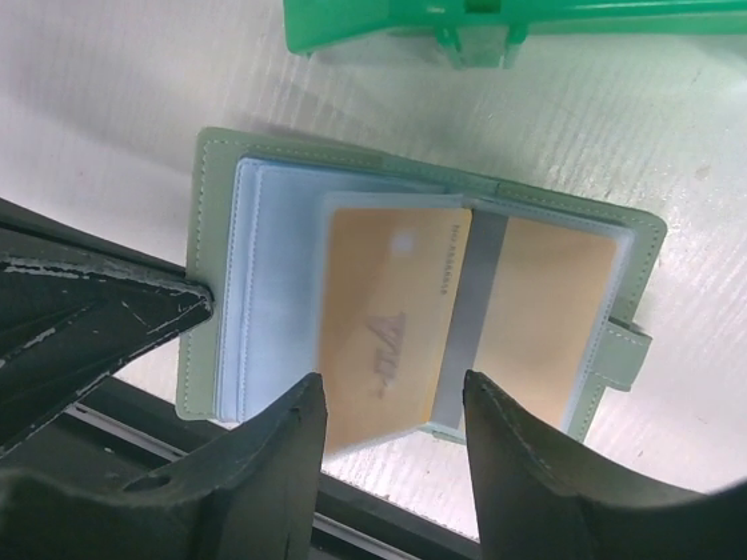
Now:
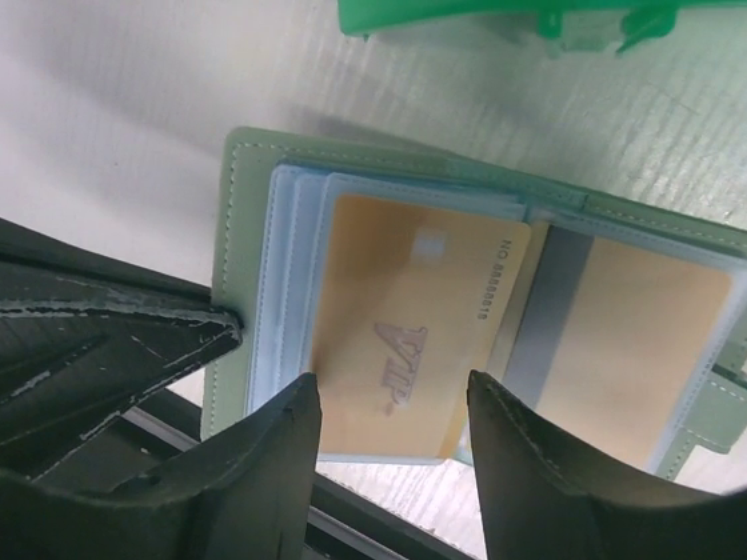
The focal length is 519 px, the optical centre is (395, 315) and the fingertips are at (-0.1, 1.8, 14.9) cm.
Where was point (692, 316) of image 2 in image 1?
[588, 276]
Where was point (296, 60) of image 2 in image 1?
[248, 79]
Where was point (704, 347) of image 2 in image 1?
[601, 301]
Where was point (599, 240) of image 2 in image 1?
[513, 219]
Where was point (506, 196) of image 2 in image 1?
[435, 187]
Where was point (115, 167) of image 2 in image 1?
[80, 177]
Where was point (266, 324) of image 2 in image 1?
[234, 297]
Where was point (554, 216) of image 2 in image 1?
[475, 201]
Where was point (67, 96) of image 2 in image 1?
[35, 113]
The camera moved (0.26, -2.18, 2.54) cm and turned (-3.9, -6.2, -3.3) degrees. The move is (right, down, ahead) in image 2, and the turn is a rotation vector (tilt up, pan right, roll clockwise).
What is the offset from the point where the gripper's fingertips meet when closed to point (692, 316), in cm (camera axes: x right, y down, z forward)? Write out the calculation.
Same point in image 1: (588, 276)
Lens distortion: small
Without the rotation = (588, 276) rotated by (3.9, 6.2, 3.3) degrees = (660, 251)
Parallax in y = 251 - 316 = -65 px
Pixels from centre = 251 - 315 = -64 px
Depth = (focal length * move down - pixels from centre * move ahead) / parallax = (519 * (-2.18) - (-64) * 2.54) / (-65) = (-1131.42 - (-162.56)) / (-65) = -968.86 / (-65) = 14.9 cm
Right of the camera ~ 8.7 cm
Down from the camera ~ 0.0 cm
Offset = (right, down, depth) - fingertips = (8.7, 0.0, 14.9) - (-0.1, 1.8, 14.9) = (8.8, -1.8, 0.0) cm
Would closing now pinch that exact spot? no
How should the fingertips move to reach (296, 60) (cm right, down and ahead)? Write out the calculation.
Same point in image 1: (248, 79)
Lens distortion: small
Without the rotation = (248, 79) rotated by (3.9, 6.2, 3.3) degrees = (318, 34)
Parallax in y = 34 - 60 = -26 px
Pixels from centre = 34 - 315 = -281 px
Depth = (focal length * move down - pixels from centre * move ahead) / parallax = (519 * (-2.18) - (-281) * 2.54) / (-26) = (-1131.42 - (-713.74)) / (-26) = -417.68 / (-26) = 16.1 cm
Right of the camera = (x - centre x) * depth / focal length = (296 - 395) * 16.1 / 519 = -3.1 cm
Down from the camera = (y - centre y) * depth / focal length = (60 - 315) * 16.1 / 519 = -7.9 cm
Offset = (right, down, depth) - fingertips = (-3.1, -7.9, 16.1) - (-0.1, 1.8, 14.9) = (-3.0, -9.7, 1.2) cm
Would closing now pinch that exact spot? no
